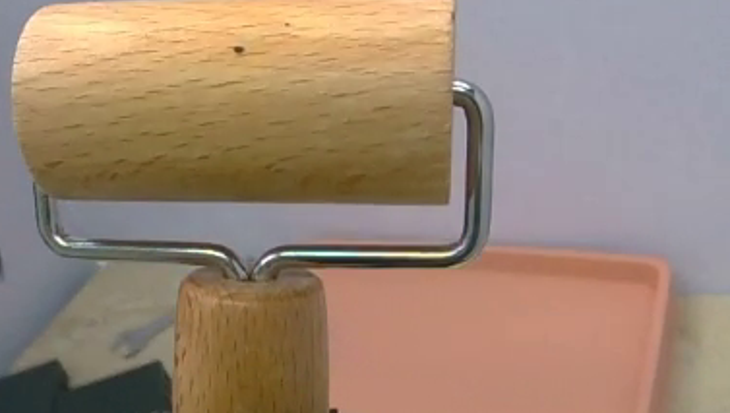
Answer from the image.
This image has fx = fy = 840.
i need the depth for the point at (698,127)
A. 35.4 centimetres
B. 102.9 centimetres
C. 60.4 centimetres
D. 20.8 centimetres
C
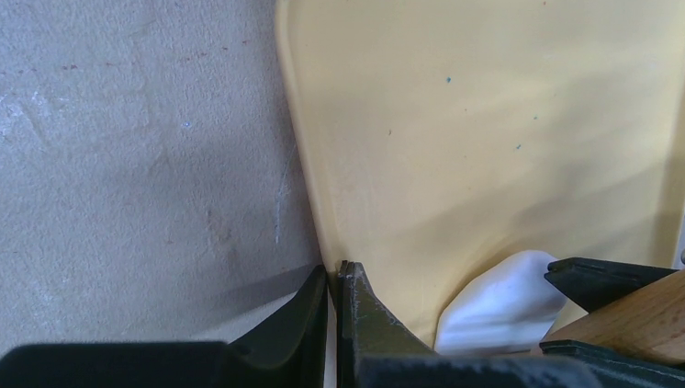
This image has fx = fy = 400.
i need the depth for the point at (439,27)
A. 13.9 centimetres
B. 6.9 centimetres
A
